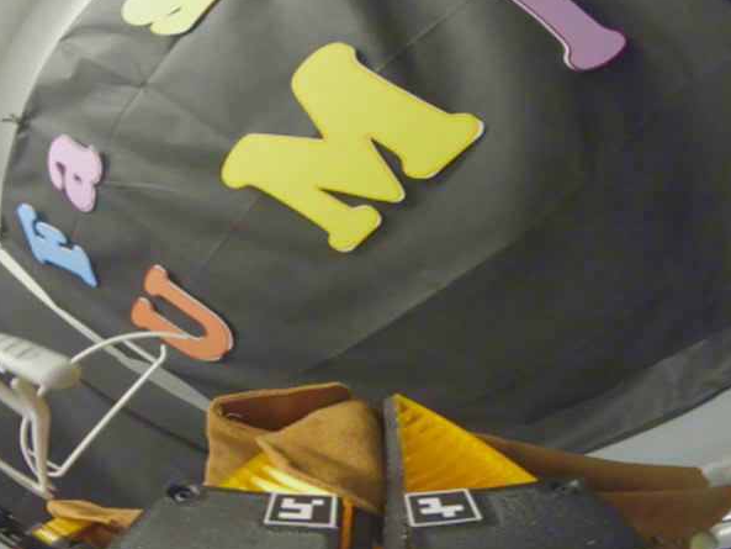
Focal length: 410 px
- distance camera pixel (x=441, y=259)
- ~754 millimetres
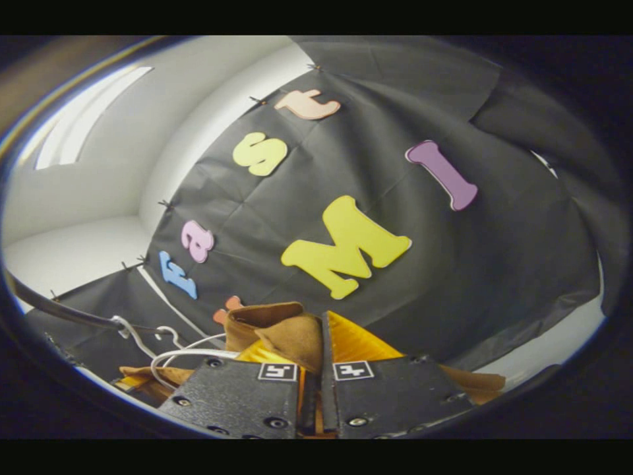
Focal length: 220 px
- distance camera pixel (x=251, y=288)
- ~999 millimetres
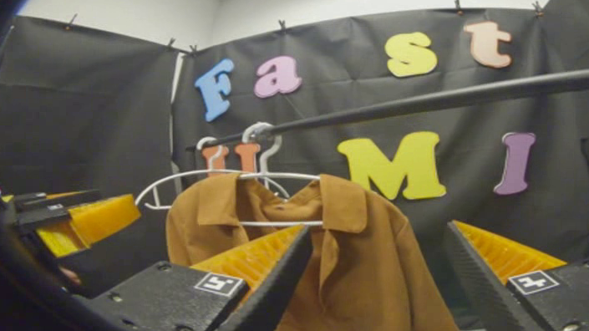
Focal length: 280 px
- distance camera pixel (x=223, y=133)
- ~1591 millimetres
